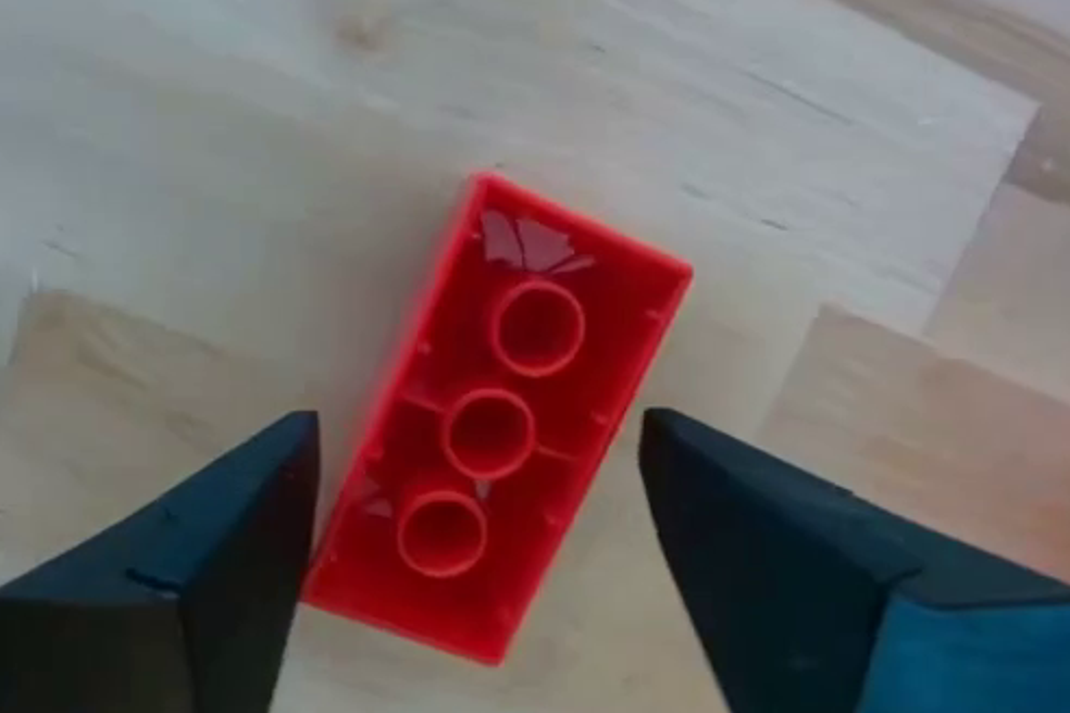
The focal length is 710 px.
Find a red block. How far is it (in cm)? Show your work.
Pixel: (553, 296)
Edge pixels: (409, 635), (585, 219)
Span in the image = √((585 − 409)² + (635 − 219)²) = 452 px
True span ≈ 6.5 cm
Distance = focal length × true span ÷ span in the image = 710 × 6.5 ÷ 452 = 10.2 cm
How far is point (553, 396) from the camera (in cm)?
10.0
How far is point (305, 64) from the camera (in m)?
0.109
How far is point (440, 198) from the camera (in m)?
0.114
